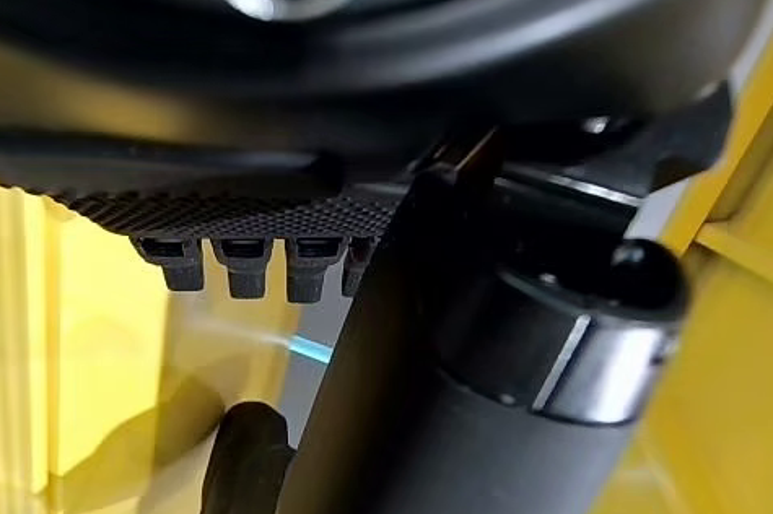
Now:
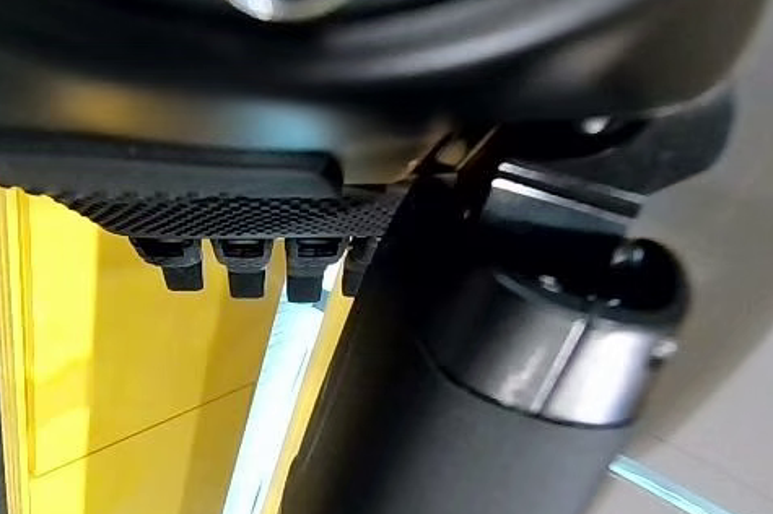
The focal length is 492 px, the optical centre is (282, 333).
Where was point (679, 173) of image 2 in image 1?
on the gripper
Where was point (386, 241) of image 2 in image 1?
on the gripper
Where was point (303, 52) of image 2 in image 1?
on the gripper
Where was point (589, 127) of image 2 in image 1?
on the gripper
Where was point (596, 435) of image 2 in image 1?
on the gripper
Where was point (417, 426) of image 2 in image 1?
on the gripper
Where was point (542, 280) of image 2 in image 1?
on the gripper
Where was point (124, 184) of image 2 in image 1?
on the gripper
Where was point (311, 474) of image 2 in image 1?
on the gripper
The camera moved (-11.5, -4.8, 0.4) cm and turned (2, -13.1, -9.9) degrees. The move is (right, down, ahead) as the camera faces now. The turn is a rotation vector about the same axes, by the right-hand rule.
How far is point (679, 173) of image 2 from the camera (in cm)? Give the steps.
Same point in image 1: it moves with the camera, so can't triangulate
Estimated depth ≈ 5.7 cm
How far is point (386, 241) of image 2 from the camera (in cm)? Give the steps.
Same point in image 1: it moves with the camera, so can't triangulate
Estimated depth ≈ 7.3 cm
